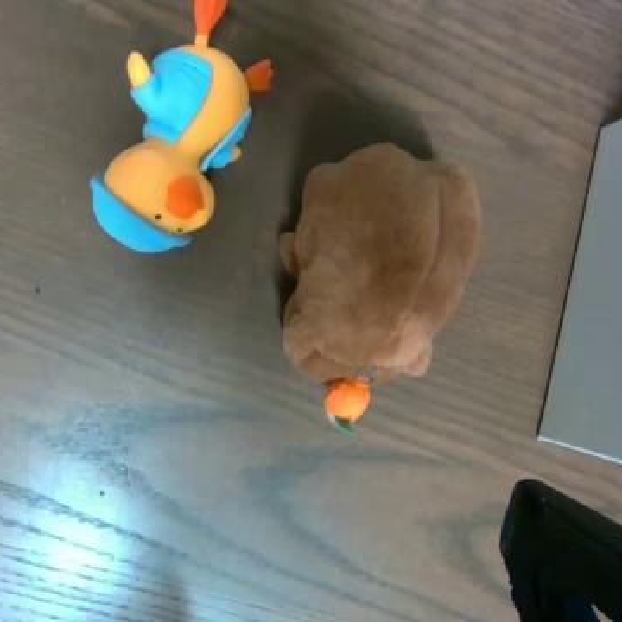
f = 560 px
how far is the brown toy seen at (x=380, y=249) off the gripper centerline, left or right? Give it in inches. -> right: 2.4
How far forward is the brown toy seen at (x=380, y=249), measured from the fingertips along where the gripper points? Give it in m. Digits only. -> 0.142
